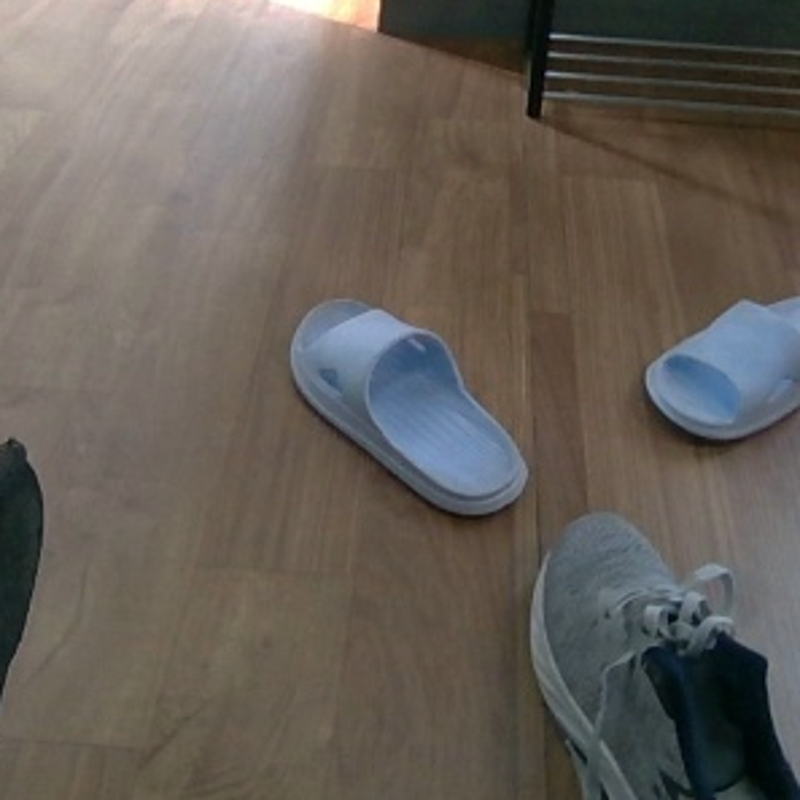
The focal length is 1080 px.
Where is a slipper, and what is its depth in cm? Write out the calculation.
Pixel: (381, 375)
Edges: (373, 453), (451, 357)
Apparent size = √((451 - 373)² + (453 - 357)²) = 124 px
Actual size ≈ 9.4 cm
Depth = focal length × actual size / apparent size = 1080 × 9.4 / 124 = 81.9 cm
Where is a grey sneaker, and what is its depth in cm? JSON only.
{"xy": [655, 698], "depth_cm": 51.5}
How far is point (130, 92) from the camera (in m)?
1.295
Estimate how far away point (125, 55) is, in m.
1.386
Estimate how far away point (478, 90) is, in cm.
130.6
